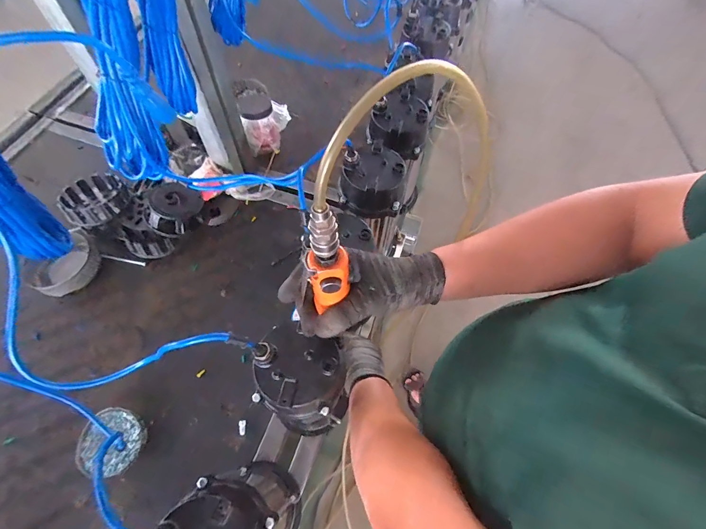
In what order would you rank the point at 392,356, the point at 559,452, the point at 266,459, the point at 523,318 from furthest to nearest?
the point at 392,356, the point at 266,459, the point at 523,318, the point at 559,452

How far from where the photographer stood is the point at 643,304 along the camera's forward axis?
0.860 ft

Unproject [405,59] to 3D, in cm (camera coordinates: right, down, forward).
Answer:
(11.3, -43.9, 74.0)

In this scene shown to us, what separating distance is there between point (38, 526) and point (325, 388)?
1.927ft

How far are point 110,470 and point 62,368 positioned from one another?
226mm

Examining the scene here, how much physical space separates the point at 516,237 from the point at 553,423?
8.03 inches

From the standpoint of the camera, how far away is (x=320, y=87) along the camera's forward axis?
1129 millimetres

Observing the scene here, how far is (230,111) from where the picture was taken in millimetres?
754

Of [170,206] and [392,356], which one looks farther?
[392,356]

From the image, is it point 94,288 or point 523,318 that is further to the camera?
point 94,288

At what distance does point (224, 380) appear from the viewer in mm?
678

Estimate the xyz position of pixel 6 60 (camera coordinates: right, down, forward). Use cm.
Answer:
(-109.9, -64.8, 109.8)

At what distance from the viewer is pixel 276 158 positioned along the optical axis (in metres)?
0.985

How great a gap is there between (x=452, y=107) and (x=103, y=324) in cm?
217.9

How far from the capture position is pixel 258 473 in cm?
58.5

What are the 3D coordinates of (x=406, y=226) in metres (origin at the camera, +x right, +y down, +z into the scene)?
(0.255, -0.180, 1.654)

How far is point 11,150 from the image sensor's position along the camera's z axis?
3.136 ft

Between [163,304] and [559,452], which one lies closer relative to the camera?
[559,452]

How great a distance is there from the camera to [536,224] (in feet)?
1.265

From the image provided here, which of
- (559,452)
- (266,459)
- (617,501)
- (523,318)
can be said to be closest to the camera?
(617,501)

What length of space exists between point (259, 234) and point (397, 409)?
0.554m

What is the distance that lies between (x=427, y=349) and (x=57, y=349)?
118.4cm

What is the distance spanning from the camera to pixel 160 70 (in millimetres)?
519
